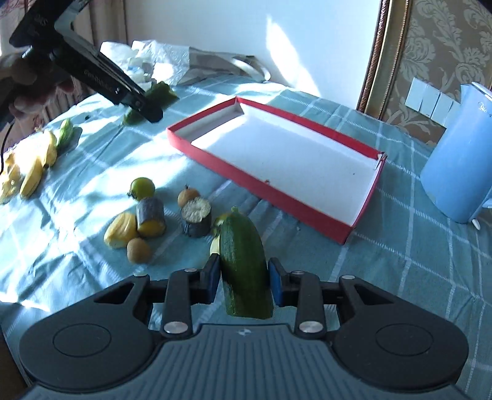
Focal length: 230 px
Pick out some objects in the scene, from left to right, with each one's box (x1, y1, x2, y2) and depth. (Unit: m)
1. clear plastic bag: [100, 42, 153, 90], 0.527 m
2. green lime: [127, 177, 155, 201], 0.275 m
3. brown kiwi fruit: [127, 238, 152, 264], 0.219 m
4. clear plastic bag: [132, 40, 271, 85], 0.539 m
5. red white box: [168, 97, 386, 244], 0.325 m
6. green cucumber: [219, 207, 273, 319], 0.122 m

